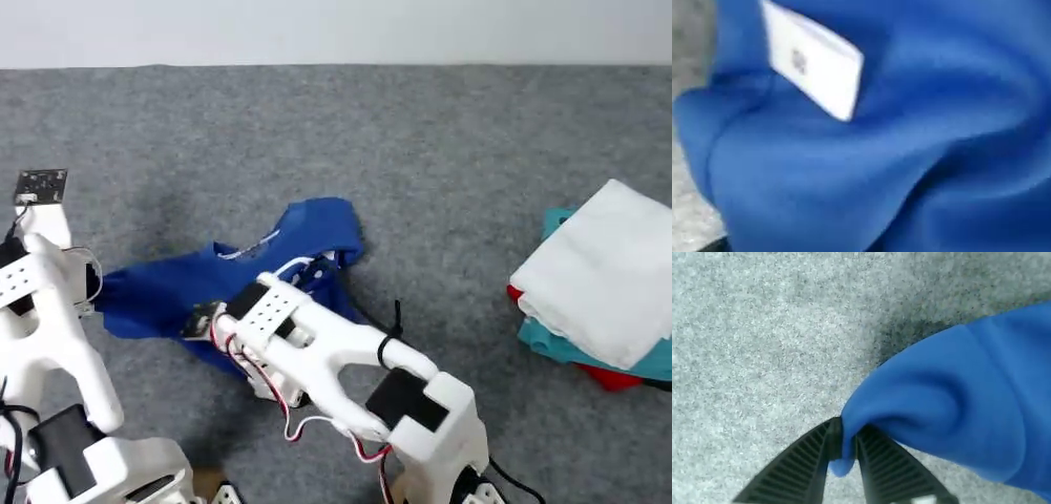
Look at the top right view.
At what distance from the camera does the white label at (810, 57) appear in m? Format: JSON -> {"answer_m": 0.087}
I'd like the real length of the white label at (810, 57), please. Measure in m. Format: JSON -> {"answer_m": 0.018}
